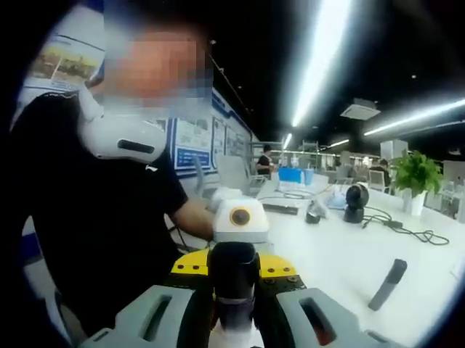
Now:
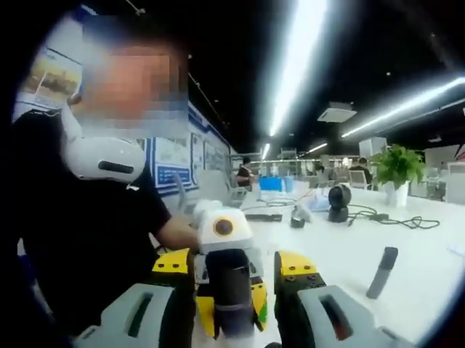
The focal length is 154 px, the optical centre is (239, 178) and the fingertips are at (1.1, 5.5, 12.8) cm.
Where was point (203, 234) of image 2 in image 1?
[218, 222]
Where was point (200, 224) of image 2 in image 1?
[217, 211]
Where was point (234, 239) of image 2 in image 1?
[250, 230]
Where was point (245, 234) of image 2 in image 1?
[262, 226]
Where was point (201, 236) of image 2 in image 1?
[217, 224]
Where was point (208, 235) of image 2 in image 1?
[224, 224]
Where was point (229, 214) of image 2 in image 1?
[247, 204]
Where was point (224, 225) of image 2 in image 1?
[241, 214]
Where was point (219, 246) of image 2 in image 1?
[234, 236]
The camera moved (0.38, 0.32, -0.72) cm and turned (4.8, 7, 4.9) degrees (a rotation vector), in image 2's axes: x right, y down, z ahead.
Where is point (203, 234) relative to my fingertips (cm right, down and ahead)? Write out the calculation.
Same point in image 1: (218, 222)
Lens distortion: small
Corrected for the turn = (218, 222) rotated by (-4.8, -7, -4.9) degrees = (202, 240)
Disparity in y = 240 - 234 = 6 px, too small to triangulate
Depth by eye: about 18.4 cm
Right of the camera: about -4.7 cm
Down from the camera: about 7.2 cm
From the fingertips = (right, down, depth) - fingertips = (-4.7, 7.2, 18.4) - (1.1, 5.5, 12.8) = (-5.8, 1.7, 5.6) cm
Would the fingertips close on that exact spot? no
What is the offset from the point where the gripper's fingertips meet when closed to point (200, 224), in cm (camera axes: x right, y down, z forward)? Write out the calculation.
Same point in image 1: (217, 211)
Lens distortion: small
Corrected for the turn = (217, 211) rotated by (-4.8, -7, -4.9) degrees = (200, 228)
Disparity in y = 228 - 224 = 4 px, too small to triangulate
Depth by eye: about 19.4 cm
Right of the camera: about -5.3 cm
Down from the camera: about 6.2 cm
From the fingertips = (right, down, depth) - fingertips = (-5.3, 6.2, 19.4) - (1.1, 5.5, 12.8) = (-6.4, 0.7, 6.6) cm
Would the fingertips close on that exact spot? no
